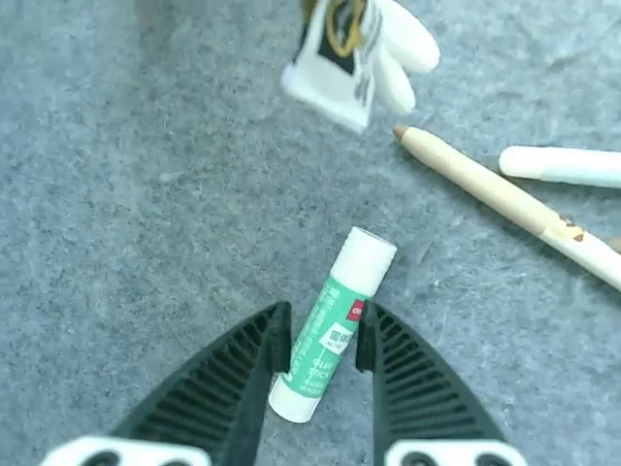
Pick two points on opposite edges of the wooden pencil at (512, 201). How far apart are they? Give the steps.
Actual size ≈ 1.1 cm
Opposite edges: (504, 215), (520, 189)
Apparent size = √((520 − 504)² + (215 − 189)²) = 31 px
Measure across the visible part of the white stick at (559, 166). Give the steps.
Actual size ≈ 1.2 cm
Opposite edges: (559, 182), (561, 147)
Apparent size = √((561 − 559)² + (182 − 147)²) = 35 px
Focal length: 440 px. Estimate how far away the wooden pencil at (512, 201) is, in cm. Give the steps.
Depth = focal length × actual size ÷ apparent size = 440 × 1.1 ÷ 31 = 15.6 cm
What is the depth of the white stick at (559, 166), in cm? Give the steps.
Depth = focal length × actual size ÷ apparent size = 440 × 1.2 ÷ 35 = 15.1 cm
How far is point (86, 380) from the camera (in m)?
0.226
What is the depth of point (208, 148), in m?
0.205
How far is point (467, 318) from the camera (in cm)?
17.0
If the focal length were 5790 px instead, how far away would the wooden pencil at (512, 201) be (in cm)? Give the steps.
Depth = focal length × actual size ÷ apparent size = 5790 × 1.1 ÷ 31 = 205.5 cm
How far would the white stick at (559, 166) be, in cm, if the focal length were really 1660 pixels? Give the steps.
Depth = focal length × actual size ÷ apparent size = 1660 × 1.2 ÷ 35 = 56.9 cm
